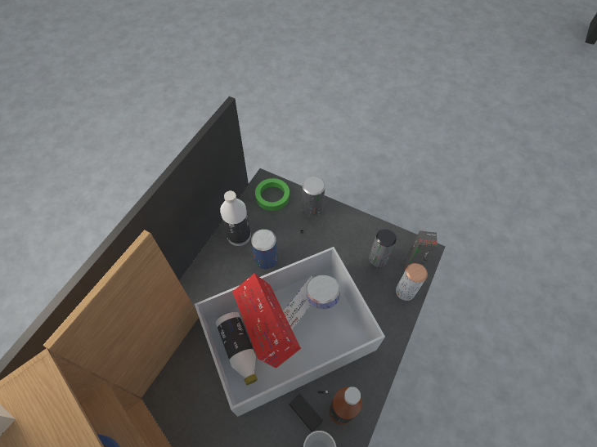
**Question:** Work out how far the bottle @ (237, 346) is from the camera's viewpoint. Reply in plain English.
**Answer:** Close to 1.010 meters.

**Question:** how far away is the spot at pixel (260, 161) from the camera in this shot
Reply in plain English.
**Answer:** 2.171 meters.

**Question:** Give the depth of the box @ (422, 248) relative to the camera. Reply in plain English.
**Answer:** Maybe 1.060 meters.

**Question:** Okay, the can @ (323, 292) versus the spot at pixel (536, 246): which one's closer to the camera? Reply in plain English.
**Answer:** It looks like the can @ (323, 292) is nearer.

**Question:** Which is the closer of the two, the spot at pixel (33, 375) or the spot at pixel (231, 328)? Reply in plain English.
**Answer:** The spot at pixel (33, 375) is closer.

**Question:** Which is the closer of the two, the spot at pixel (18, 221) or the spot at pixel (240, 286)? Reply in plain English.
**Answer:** The spot at pixel (240, 286) is the nearer one.

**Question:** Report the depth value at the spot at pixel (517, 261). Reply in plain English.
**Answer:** Estimated at 1.882 meters.

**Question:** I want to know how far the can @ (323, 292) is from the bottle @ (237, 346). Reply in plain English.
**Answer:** Somewhere around 0.246 meters.

